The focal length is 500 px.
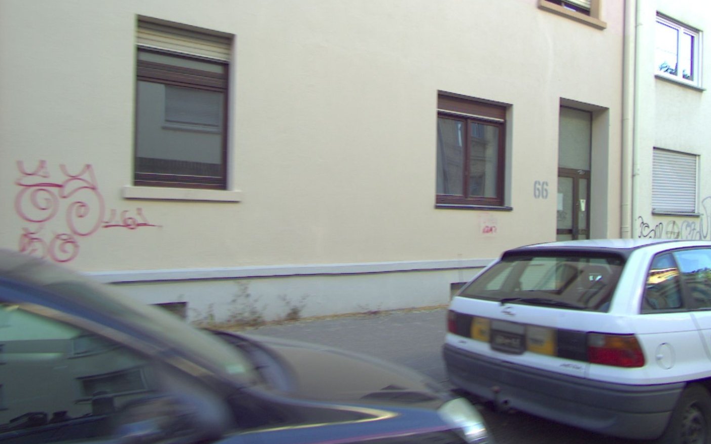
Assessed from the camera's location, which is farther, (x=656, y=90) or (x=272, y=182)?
(x=656, y=90)

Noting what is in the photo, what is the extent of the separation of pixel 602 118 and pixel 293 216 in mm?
6919

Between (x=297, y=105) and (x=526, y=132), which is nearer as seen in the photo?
(x=297, y=105)

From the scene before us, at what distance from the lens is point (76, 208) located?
16.0 feet

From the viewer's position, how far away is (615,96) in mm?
10046

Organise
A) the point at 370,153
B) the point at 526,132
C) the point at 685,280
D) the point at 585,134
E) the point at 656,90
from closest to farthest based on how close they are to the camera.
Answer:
the point at 685,280, the point at 370,153, the point at 526,132, the point at 585,134, the point at 656,90

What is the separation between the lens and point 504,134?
844 centimetres

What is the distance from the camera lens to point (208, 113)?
9403 millimetres

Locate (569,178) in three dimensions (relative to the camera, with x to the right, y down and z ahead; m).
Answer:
(4.11, -0.82, 9.89)

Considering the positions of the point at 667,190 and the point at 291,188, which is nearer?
the point at 291,188

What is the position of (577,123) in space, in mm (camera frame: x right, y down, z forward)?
(4500, -1929, 10386)

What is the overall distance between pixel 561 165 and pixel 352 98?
16.6ft

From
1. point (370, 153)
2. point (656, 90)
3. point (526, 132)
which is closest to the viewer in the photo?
point (370, 153)

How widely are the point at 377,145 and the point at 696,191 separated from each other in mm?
9159

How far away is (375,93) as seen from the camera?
22.6 ft

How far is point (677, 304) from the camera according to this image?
332 centimetres

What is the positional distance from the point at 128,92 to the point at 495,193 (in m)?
5.89

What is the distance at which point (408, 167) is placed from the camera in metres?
7.23

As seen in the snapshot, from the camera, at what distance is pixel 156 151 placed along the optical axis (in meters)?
10.5

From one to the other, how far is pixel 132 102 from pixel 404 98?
366 cm

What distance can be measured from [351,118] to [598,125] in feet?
19.2

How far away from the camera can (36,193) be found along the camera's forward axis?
4.72 m

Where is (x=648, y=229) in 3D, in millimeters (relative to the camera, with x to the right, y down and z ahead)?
(6115, 149, 10832)
